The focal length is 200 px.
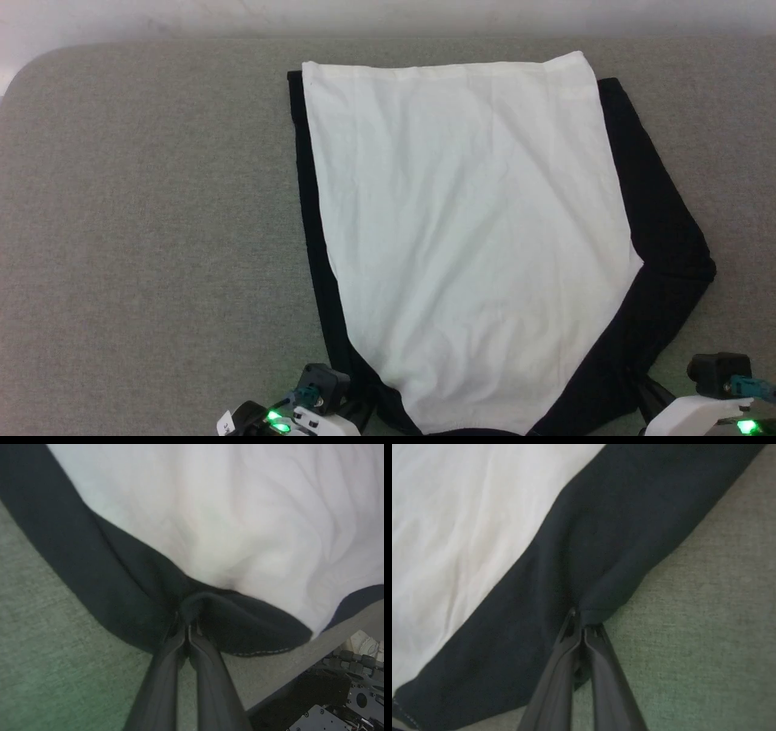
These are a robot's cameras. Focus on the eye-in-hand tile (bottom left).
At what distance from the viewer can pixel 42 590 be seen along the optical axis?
0.274 feet

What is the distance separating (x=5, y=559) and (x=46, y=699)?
0.203ft

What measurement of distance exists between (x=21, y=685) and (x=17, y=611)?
0.101 ft

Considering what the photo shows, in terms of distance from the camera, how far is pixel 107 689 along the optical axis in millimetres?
92

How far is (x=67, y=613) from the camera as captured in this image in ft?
0.283

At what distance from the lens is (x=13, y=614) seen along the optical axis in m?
0.080

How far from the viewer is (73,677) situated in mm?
87

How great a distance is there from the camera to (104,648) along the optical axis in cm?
9.2

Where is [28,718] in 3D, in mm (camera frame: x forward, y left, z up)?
(81, 69, -56)

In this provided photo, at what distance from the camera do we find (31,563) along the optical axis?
8.3 centimetres

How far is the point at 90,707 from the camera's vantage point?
3.51 inches

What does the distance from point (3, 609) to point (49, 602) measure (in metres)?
0.018

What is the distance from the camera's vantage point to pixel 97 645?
90 millimetres

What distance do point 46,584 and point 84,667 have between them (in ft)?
0.132

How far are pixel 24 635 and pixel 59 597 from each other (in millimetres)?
21

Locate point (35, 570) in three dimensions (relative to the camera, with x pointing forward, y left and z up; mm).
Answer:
(84, 67, 7)

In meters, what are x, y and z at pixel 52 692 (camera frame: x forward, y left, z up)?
(0.084, 0.060, -0.045)
